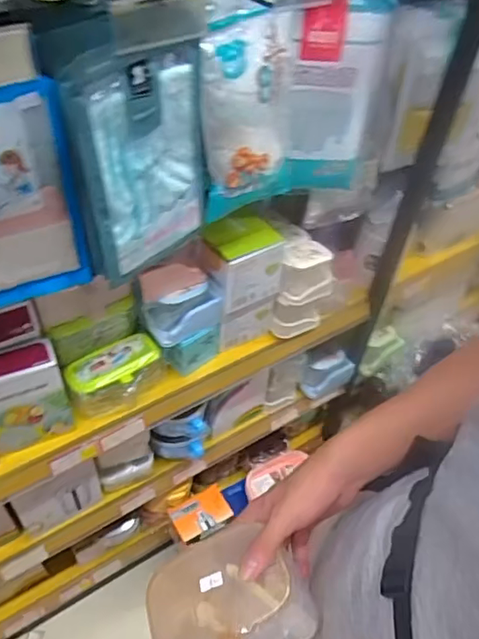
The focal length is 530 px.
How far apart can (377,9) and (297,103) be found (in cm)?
15.2

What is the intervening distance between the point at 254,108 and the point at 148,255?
235mm

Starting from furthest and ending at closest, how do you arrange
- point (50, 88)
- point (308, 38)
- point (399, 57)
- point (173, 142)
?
point (399, 57) → point (308, 38) → point (173, 142) → point (50, 88)

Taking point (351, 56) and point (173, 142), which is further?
point (351, 56)

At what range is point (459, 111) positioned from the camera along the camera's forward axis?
3.301 feet

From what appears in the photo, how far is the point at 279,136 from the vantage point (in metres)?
0.80

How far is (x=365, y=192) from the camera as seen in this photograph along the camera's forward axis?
1.08 m

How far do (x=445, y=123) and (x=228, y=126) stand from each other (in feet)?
1.63

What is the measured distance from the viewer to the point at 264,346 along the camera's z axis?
109.1 cm

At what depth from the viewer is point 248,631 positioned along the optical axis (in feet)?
1.36

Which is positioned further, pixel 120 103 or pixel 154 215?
pixel 154 215

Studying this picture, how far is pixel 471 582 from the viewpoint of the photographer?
32.8cm

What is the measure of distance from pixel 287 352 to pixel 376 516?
0.66 metres

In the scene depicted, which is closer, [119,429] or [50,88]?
[50,88]

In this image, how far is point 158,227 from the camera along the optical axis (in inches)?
27.77

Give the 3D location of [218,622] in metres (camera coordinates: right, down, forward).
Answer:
(-0.022, 0.290, 0.485)

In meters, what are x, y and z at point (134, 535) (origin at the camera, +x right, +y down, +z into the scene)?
(-0.268, 0.543, 1.271)

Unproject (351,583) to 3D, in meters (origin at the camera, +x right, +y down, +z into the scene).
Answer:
(0.093, 0.227, 0.447)

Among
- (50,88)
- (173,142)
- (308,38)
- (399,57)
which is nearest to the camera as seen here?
(50,88)

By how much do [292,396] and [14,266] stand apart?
827 millimetres

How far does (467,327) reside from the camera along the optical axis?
153.3 cm

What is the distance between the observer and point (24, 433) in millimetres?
861

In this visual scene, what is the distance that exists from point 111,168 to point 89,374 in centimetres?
41.6
